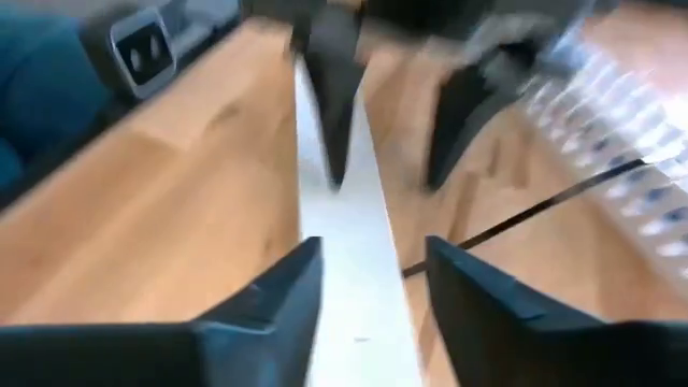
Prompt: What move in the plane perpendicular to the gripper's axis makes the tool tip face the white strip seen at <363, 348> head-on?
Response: Left: 0.2 cm / down: 6.6 cm

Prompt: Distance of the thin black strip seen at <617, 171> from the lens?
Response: About 21.8 cm

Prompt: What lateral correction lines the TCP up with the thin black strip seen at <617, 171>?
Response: Right: 16.1 cm

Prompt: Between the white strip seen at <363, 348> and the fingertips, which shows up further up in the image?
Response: The fingertips

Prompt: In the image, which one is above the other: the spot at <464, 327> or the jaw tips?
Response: The jaw tips

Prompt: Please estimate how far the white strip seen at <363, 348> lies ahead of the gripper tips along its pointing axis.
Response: About 2.9 cm

